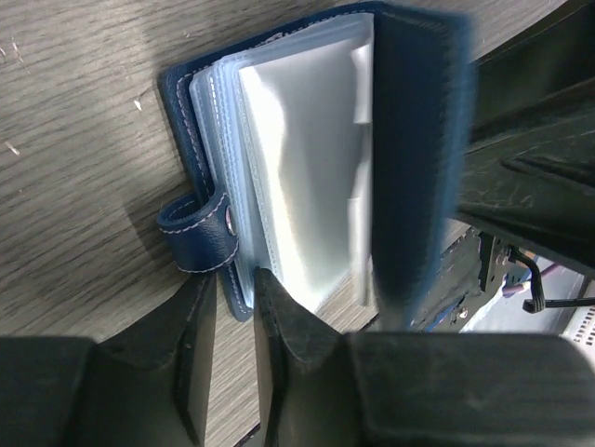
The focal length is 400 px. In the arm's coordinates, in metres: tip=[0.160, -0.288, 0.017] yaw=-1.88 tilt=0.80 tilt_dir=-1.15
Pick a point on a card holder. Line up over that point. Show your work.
Card holder: at (218, 228)
Going straight down, the gripper lands at: (230, 274)
Error right in the picture ≈ -0.011 m
Error up in the picture ≈ 0.024 m
Picture right, in the arm's axes = (cos(yaw), sin(yaw)) = (cos(-1.88), sin(-1.88)) = (-0.304, -0.953)
Picture up, in the arm's axes = (-sin(yaw), cos(yaw)) = (0.953, -0.304)
Move = error right · picture right + error up · picture up = -0.011 · (-0.304, -0.953) + 0.024 · (0.953, -0.304) = (0.026, 0.003) m
New position = tip + move = (0.160, -0.288) + (0.026, 0.003) = (0.186, -0.285) m
Distance to move = √(0.026² + 0.003²) = 0.026 m
Already lined up (within 0.02 m)? 0.026 ≥ 0.02, so no
